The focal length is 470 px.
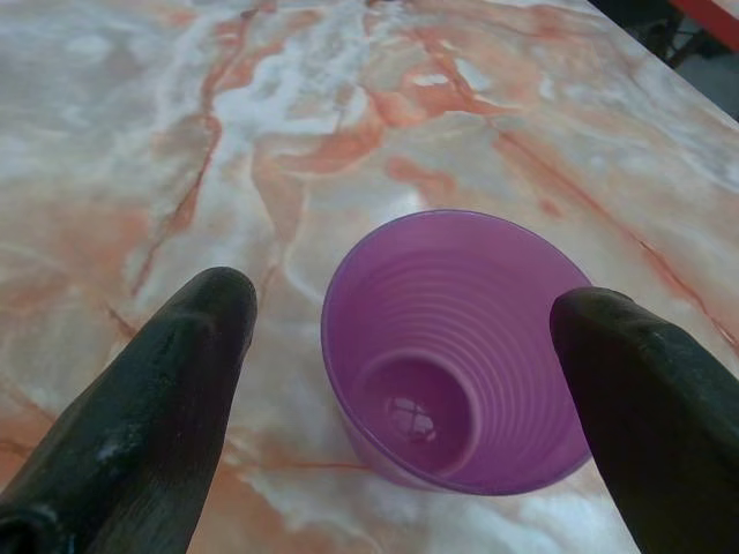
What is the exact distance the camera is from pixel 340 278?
0.118m

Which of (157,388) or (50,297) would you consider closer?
(157,388)

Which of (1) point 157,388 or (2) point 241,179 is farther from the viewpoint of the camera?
(2) point 241,179

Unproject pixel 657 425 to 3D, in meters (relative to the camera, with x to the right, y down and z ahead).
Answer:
(0.042, 0.022, 0.068)

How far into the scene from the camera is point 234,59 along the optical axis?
11.64 inches

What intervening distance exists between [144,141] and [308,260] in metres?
0.117

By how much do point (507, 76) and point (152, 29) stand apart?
23.9cm

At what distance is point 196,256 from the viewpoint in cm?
21.5

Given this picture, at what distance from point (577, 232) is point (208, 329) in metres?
0.223

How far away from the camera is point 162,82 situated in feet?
0.908

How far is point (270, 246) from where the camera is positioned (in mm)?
222

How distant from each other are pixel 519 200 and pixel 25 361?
0.242 m

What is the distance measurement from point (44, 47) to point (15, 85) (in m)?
0.037

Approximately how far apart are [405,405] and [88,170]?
197 mm

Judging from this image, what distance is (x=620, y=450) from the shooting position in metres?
0.077

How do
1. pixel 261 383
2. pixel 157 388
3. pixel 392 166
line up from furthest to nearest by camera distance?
pixel 392 166 > pixel 261 383 > pixel 157 388

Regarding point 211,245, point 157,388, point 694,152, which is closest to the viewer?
point 157,388

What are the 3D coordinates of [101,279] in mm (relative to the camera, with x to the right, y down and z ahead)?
(-120, 2, 204)

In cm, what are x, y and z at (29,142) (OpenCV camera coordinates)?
(-17.9, -6.9, 24.1)

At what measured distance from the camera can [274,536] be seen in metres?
0.159

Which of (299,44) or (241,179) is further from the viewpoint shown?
(299,44)

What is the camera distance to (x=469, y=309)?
0.494 feet

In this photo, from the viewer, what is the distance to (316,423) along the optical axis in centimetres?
18.1
